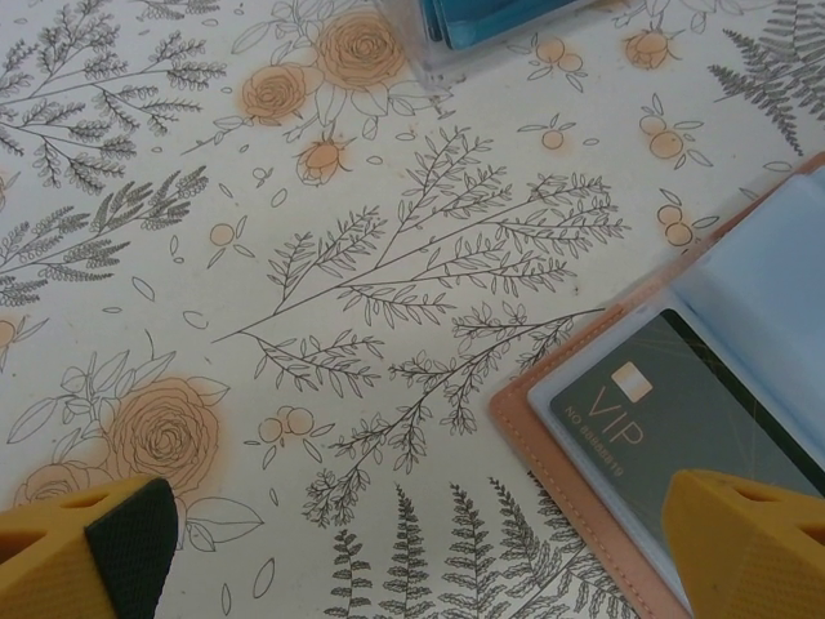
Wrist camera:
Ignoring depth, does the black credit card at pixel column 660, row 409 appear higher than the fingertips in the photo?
Yes.
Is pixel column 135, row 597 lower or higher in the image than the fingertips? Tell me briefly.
In the image, pixel column 135, row 597 appears lower than the fingertips.
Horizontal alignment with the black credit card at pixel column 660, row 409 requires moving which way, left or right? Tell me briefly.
Looks like right.
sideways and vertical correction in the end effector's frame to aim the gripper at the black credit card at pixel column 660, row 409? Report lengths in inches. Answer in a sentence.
Go 3.0 inches to the right and 1.0 inches down.
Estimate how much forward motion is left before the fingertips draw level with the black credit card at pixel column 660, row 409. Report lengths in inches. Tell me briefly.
2.4 inches.
